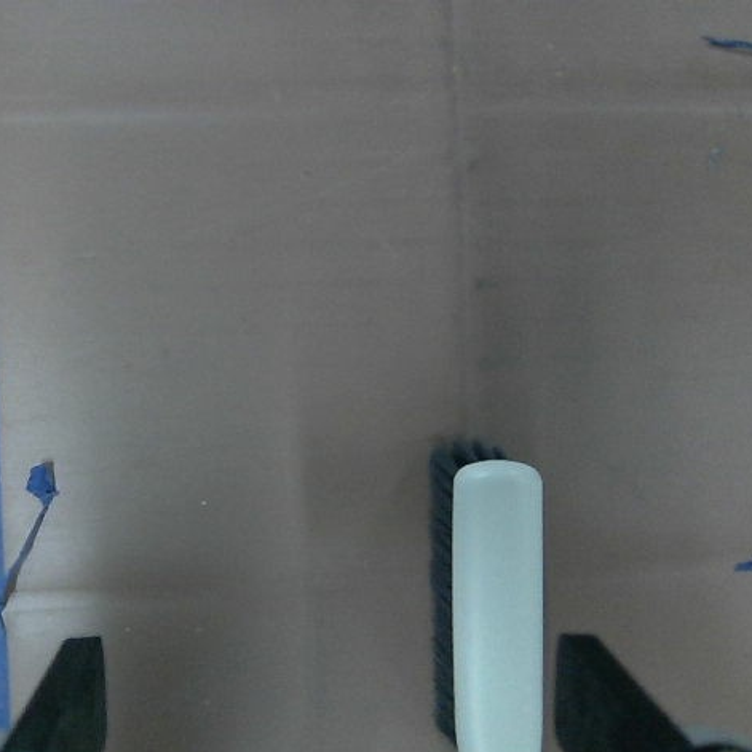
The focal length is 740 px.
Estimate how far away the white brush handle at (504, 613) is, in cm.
32.0
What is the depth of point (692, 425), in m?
0.381
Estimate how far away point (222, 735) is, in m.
0.366
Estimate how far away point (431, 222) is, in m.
0.373
